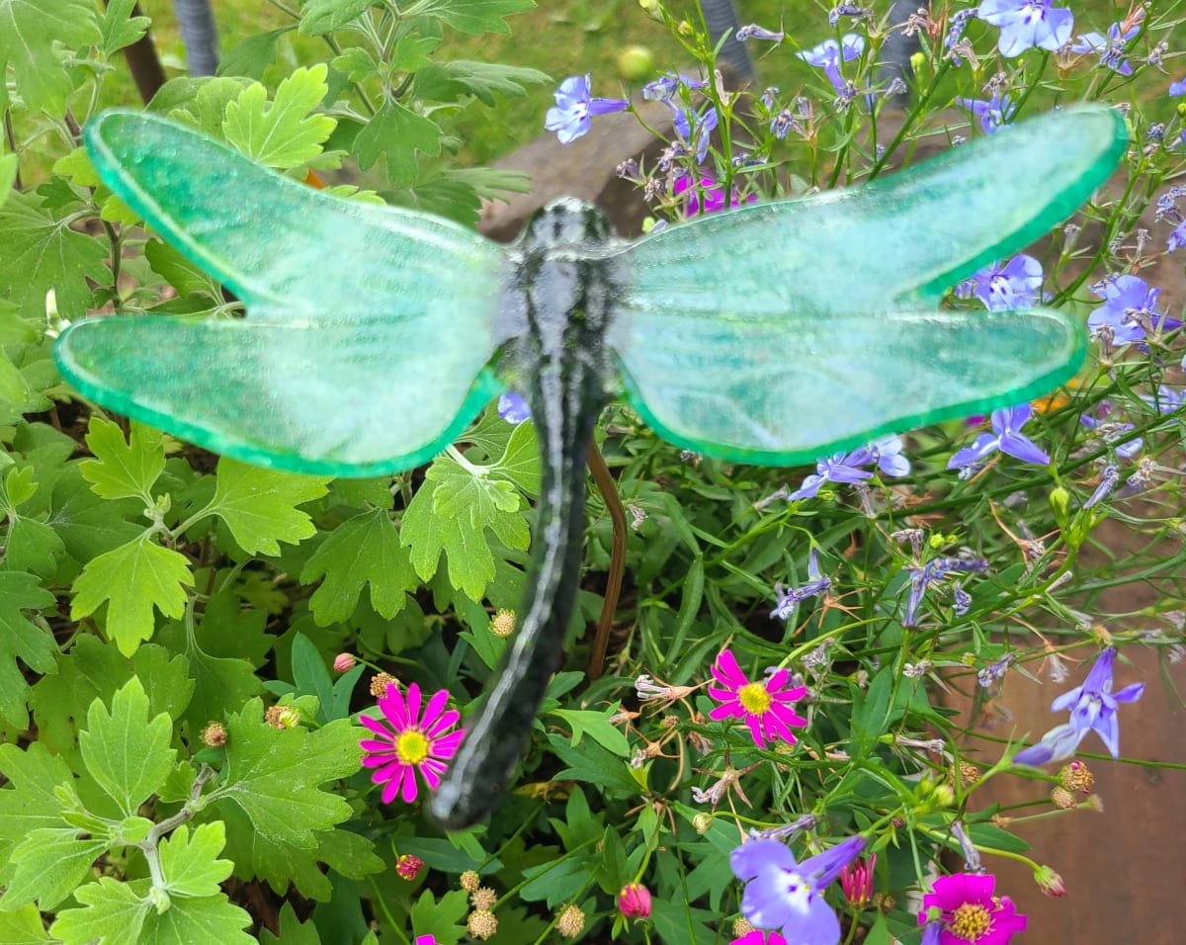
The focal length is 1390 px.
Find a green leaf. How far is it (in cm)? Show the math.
Pixel: (287, 776)
Endpoints: (227, 736), (349, 815)
Size in pixels = √((349 - 227)² + (815 - 736)²) = 145 px
Actual size ≈ 3.7 cm
Depth = focal length · actual size / size in pixels = 1390 · 3.7 / 145 = 35.5 cm
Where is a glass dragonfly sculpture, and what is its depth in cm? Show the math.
Pixel: (579, 331)
Endpoints: (64, 373), (1060, 314)
Size in pixels = √((1060 - 64)² + (373 - 314)²) = 998 px
Actual size ≈ 17.1 cm
Depth = focal length · actual size / size in pixels = 1390 · 17.1 / 998 = 23.8 cm
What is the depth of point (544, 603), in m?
0.222
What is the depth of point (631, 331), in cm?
23.7
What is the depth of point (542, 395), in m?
0.232
